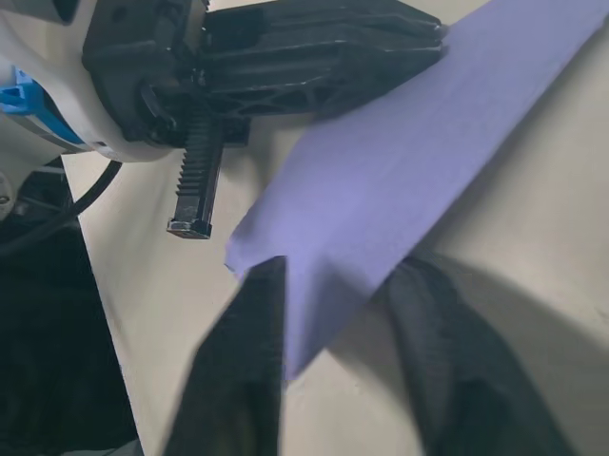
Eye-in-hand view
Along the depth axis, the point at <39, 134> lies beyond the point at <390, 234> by 4.6 centimetres.
